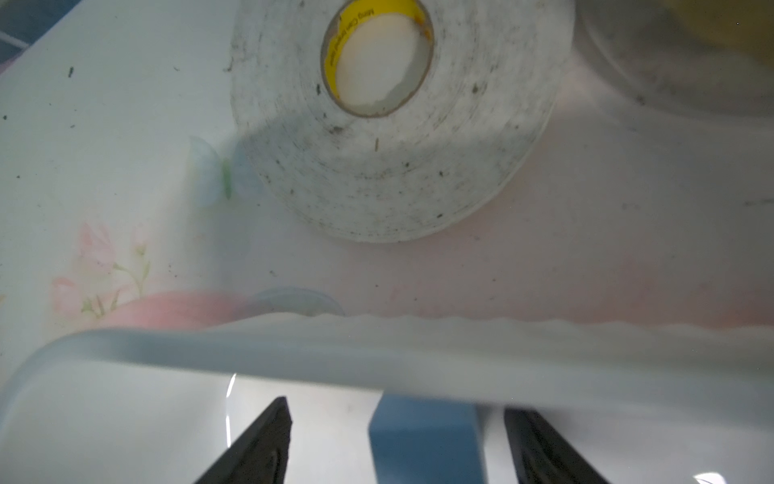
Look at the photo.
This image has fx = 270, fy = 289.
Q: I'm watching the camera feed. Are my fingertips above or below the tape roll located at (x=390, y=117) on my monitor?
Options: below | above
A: below
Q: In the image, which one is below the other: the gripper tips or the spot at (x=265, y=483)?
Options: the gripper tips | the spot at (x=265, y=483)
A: the spot at (x=265, y=483)
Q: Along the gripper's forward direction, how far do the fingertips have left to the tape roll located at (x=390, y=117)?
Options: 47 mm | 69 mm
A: 47 mm
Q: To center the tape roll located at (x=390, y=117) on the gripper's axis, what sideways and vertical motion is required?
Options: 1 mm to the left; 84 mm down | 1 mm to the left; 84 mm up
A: 1 mm to the left; 84 mm up
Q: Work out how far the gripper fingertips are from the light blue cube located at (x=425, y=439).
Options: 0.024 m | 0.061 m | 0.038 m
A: 0.024 m
